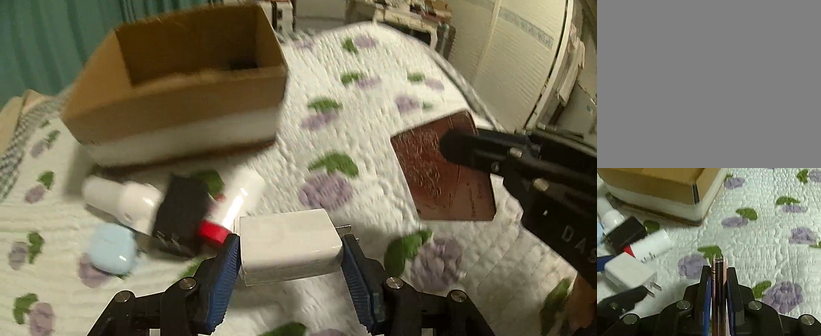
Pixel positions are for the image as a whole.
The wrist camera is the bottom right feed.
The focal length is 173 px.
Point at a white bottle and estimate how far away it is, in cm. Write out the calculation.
Location: (653, 244)
Edge pixels: (644, 238), (655, 258)
Size in the image = √((655 - 644)² + (258 - 238)²) = 23 px
Real size ≈ 3.5 cm
Distance from the camera = focal length · real size / size in the image = 173 · 3.5 / 23 = 26.3 cm
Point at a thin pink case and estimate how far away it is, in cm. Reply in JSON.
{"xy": [718, 290], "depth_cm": 9.9}
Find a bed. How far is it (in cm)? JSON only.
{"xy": [816, 234], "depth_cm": 23.2}
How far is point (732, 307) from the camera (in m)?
0.072
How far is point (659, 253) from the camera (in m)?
0.258
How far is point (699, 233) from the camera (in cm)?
29.5
